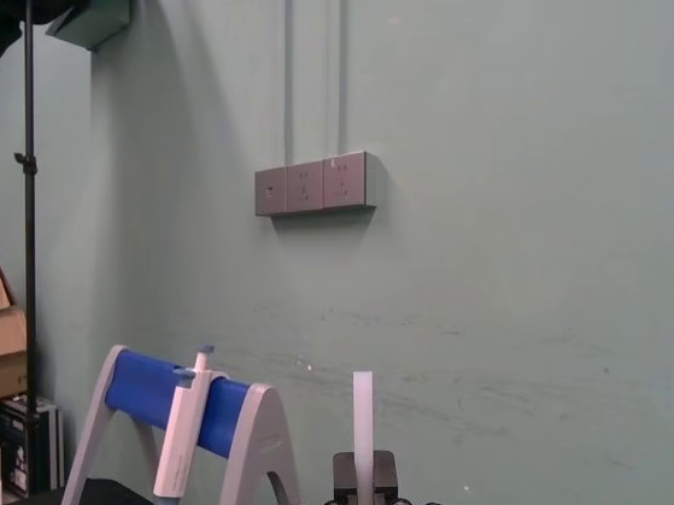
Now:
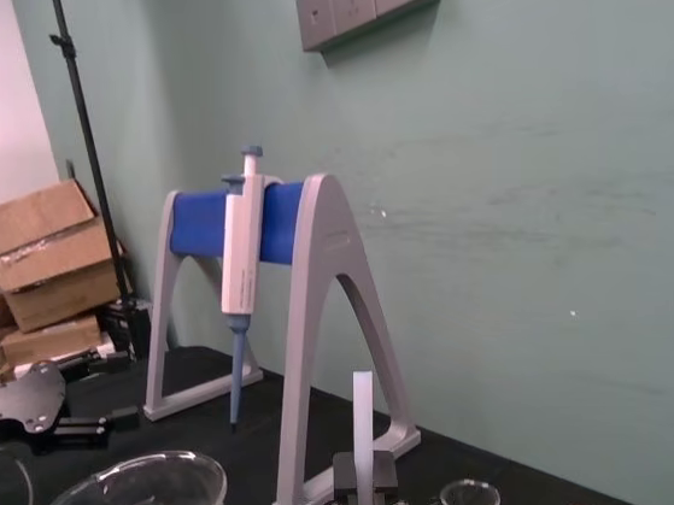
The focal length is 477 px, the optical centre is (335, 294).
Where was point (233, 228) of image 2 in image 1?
[178, 417]
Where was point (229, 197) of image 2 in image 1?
[178, 389]
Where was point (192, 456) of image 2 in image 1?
out of view
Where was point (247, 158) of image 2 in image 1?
[199, 355]
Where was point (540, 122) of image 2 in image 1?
[448, 322]
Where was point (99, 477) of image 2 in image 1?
out of view
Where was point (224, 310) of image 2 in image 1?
[157, 492]
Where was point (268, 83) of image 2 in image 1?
[218, 229]
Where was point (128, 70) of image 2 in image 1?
[81, 178]
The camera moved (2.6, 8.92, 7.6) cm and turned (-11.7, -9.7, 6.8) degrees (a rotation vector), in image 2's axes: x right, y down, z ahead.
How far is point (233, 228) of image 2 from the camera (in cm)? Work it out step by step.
Same point in image 1: (178, 417)
Lens distortion: small
With the camera's turn undone = (178, 417) rotated by (11.7, 9.7, -6.8) degrees = (276, 326)
Parallax in y = 326 - 228 = 98 px
Pixels from centre = 326 - 294 = 32 px
Depth = (focal length * move down - pixels from centre * move ahead) / parallax = (477 * 8.92 - 32 * 7.6) / 98 = (4254.84 - 243.2) / 98 = 4011.64 / 98 = 40.9 cm
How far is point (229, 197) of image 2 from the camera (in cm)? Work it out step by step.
Same point in image 1: (178, 389)
Lens distortion: small
With the camera's turn undone = (178, 389) rotated by (11.7, 9.7, -6.8) degrees = (272, 301)
Parallax in y = 301 - 197 = 104 px
Pixels from centre = 301 - 294 = 7 px
Depth = (focal length * move down - pixels from centre * move ahead) / parallax = (477 * 8.92 - 7 * 7.6) / 104 = (4254.84 - 53.2) / 104 = 4201.64 / 104 = 40.4 cm
